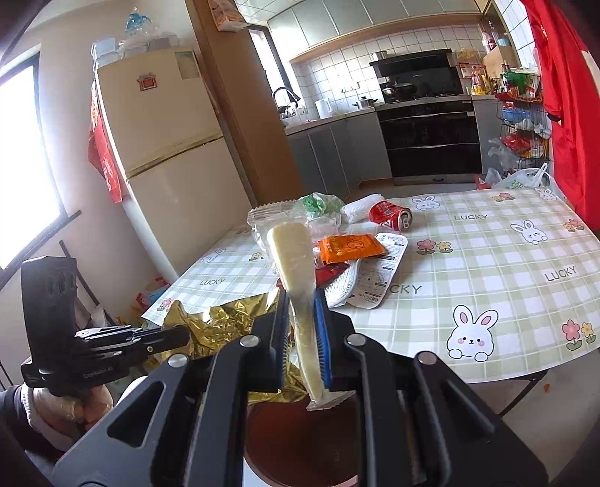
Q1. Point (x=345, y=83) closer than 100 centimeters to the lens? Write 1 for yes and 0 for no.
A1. 0

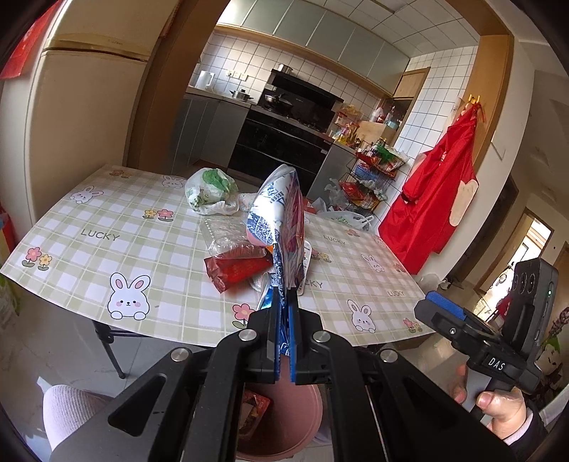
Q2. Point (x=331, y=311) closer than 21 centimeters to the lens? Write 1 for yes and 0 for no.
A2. 0

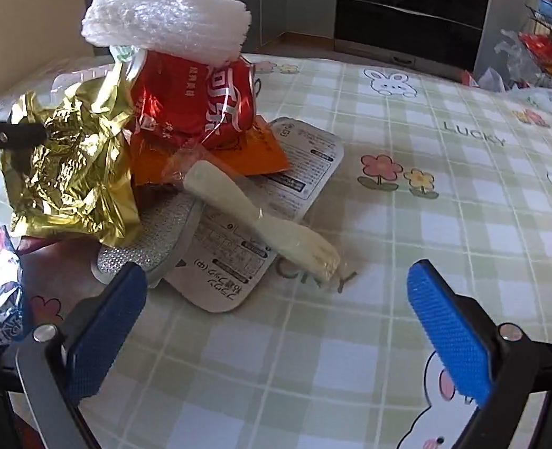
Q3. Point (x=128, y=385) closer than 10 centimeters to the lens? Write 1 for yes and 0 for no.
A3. 0

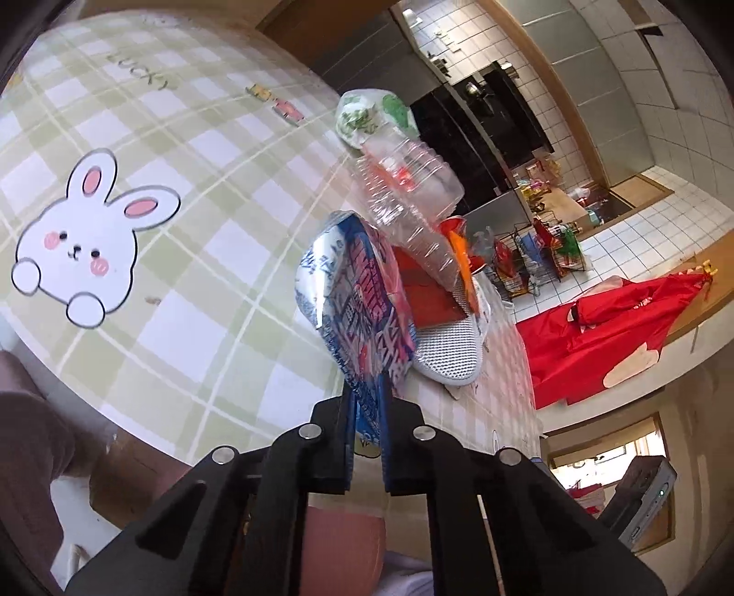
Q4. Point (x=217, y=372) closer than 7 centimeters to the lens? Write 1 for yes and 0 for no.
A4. 0

